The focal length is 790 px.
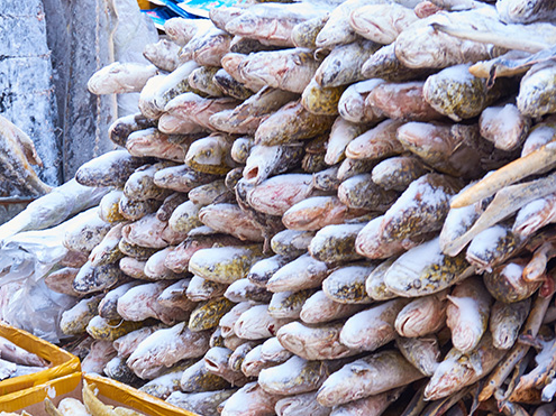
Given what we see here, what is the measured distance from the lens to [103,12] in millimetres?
3978

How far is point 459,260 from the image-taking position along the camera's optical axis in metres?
1.81

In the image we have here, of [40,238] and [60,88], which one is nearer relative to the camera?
[40,238]

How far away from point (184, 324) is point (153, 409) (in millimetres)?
425

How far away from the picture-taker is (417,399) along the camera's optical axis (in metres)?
2.02

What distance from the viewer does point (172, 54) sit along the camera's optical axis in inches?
108

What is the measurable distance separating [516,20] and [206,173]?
3.39ft

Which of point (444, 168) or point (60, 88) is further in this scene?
point (60, 88)

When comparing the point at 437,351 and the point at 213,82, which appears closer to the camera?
the point at 437,351

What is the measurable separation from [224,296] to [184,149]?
51 cm

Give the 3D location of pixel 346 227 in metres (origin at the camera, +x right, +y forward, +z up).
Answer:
(0.17, 2.00, -0.05)

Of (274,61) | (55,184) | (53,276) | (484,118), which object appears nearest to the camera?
(484,118)

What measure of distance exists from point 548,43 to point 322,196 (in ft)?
2.11

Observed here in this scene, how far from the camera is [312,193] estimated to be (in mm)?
2137

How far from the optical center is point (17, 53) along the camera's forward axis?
3.63 m

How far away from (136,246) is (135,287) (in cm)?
15

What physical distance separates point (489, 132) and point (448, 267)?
12.1 inches

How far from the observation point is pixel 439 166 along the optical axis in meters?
1.91

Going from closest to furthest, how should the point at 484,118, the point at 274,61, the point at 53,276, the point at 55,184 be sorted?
the point at 484,118
the point at 274,61
the point at 53,276
the point at 55,184

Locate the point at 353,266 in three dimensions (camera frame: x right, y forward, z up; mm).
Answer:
(188, 2001, -150)

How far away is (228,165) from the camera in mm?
2471

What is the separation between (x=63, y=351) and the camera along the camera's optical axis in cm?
258

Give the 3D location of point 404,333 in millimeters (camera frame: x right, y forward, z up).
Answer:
(299, 1864, -299)
